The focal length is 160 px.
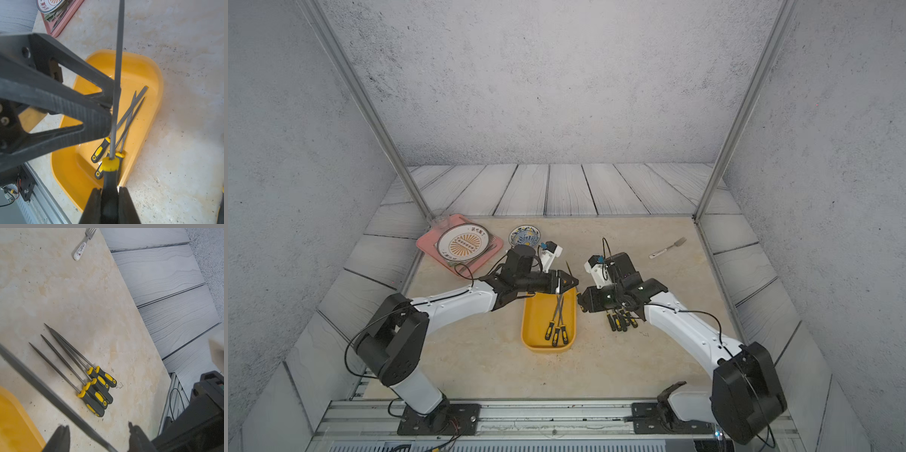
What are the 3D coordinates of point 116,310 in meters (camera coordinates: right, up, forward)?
(0.010, 0.082, 0.478)

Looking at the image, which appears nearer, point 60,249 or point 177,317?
point 60,249

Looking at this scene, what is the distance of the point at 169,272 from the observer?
0.59 metres

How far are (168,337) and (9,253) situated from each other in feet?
1.92

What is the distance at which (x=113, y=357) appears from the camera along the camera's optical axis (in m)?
0.40

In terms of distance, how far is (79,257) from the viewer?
39.6cm

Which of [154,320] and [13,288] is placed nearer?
[13,288]

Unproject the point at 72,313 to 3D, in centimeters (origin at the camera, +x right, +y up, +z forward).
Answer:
(-8.5, 5.1, 32.5)

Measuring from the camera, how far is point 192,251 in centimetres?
58.4

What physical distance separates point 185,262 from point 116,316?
0.33m

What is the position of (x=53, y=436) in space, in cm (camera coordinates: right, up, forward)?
(-3.0, -4.6, 7.8)

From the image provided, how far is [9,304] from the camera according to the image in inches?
8.75

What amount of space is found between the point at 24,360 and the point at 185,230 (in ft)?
2.05

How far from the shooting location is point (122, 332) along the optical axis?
18.66 inches

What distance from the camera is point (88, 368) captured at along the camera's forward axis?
0.32 m

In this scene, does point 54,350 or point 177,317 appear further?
point 177,317

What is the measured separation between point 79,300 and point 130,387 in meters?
0.24

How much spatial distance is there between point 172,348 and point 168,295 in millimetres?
200

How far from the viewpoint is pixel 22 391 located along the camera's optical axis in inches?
7.92

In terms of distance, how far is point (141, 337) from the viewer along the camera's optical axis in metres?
0.57

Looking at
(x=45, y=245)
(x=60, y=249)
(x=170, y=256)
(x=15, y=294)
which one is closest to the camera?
(x=15, y=294)

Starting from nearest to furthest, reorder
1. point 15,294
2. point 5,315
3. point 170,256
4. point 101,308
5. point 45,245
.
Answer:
point 5,315
point 15,294
point 45,245
point 101,308
point 170,256

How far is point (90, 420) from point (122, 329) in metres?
0.26
